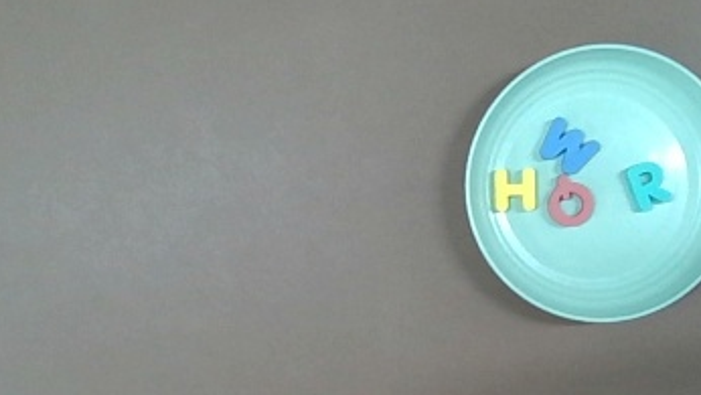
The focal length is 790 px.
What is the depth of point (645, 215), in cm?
58.8
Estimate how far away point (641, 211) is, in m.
0.586
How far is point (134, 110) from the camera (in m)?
0.602
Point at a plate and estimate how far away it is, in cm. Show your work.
Position in the image: (604, 163)
Opposite edges: (604, 45), (604, 321)
Span in pixels = 321 − 45 = 276 px
Physical span ≈ 20.0 cm
Distance from the camera = focal length × physical span / span in pixels = 790 × 20.0 / 276 = 57.2 cm
